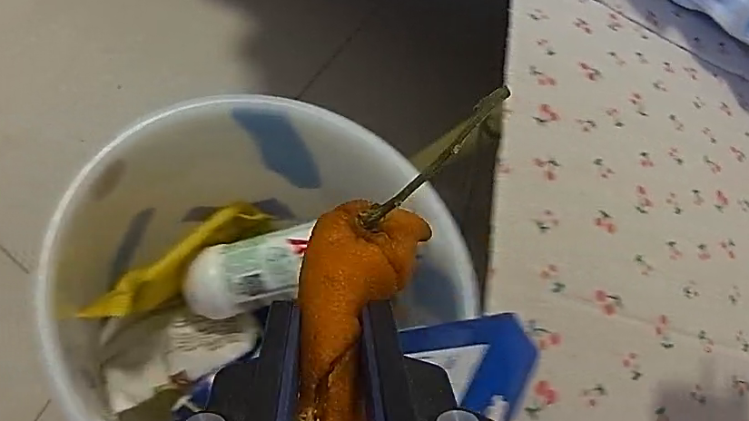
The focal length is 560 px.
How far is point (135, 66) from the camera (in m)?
0.630
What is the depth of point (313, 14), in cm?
74.4
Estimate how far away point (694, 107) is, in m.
0.358
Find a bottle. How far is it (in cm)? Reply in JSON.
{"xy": [246, 275], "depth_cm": 25.6}
